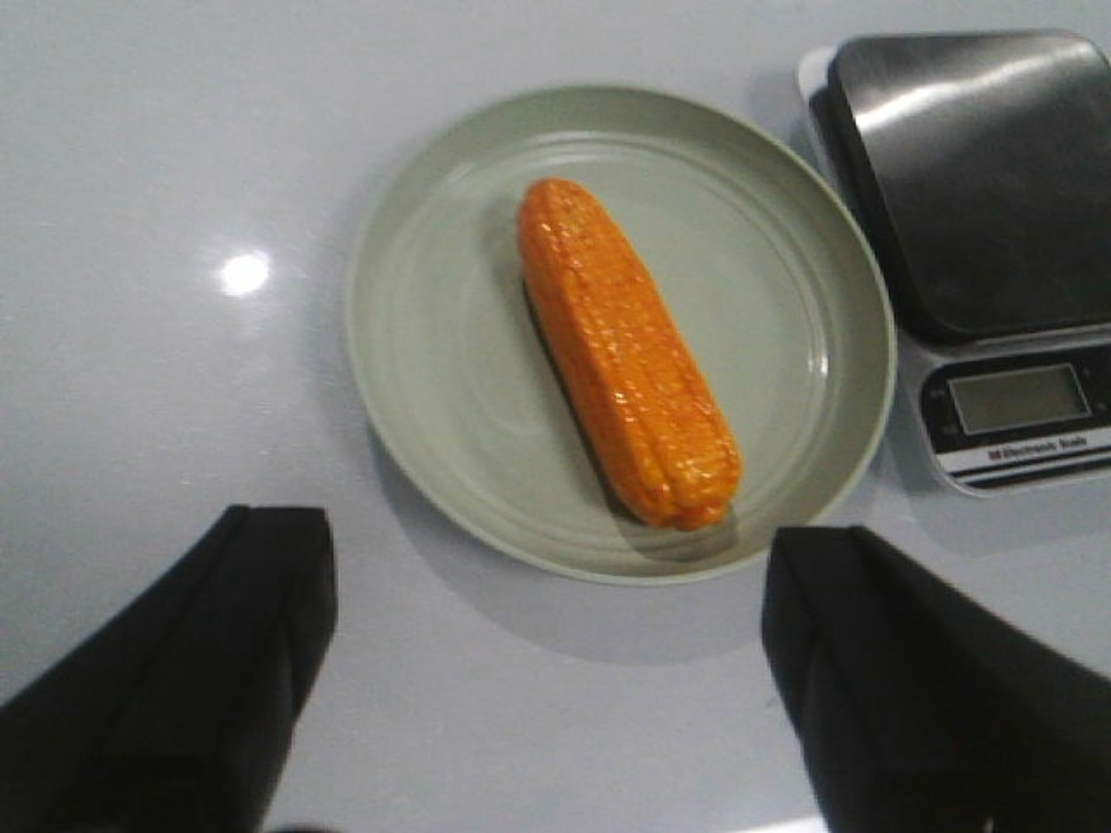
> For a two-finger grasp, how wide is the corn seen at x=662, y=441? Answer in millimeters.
41 mm
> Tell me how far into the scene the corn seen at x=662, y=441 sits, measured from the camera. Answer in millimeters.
267 mm
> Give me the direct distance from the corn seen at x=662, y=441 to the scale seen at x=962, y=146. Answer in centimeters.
18.7 cm
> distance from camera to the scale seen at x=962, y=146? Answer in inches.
13.5 in
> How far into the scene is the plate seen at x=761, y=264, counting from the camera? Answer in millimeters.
342 mm
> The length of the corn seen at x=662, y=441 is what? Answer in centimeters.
13.4 cm
